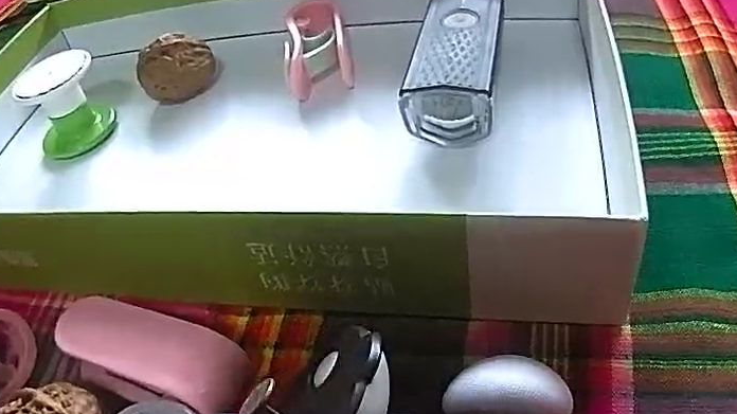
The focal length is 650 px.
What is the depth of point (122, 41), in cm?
28.6
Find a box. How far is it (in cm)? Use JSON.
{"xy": [286, 223], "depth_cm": 14.1}
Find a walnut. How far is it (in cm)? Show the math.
Pixel: (175, 66)
Endpoints: (139, 85), (211, 50)
Apparent size = sqrt((211 - 139)^2 + (85 - 50)^2) = 80 px
Actual size: about 3.0 cm
Distance = focal length * actual size / apparent size = 650 * 3.0 / 80 = 24.4 cm
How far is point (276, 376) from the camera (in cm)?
15.6
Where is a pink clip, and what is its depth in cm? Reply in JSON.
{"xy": [316, 51], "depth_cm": 22.2}
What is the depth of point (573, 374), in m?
0.136
